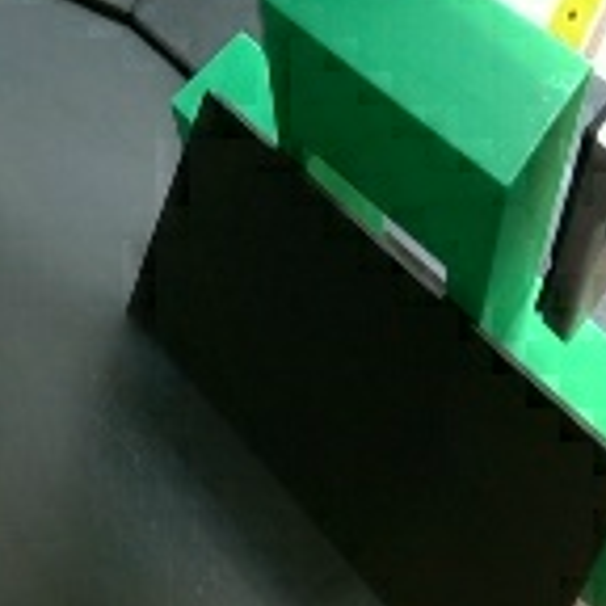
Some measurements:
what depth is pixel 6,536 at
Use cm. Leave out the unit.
10.7
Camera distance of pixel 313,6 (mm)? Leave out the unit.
132
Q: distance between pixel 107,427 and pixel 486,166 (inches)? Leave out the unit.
3.3
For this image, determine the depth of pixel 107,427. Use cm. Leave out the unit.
14.0
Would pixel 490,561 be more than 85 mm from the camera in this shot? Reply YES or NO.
YES
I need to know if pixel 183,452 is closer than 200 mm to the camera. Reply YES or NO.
YES
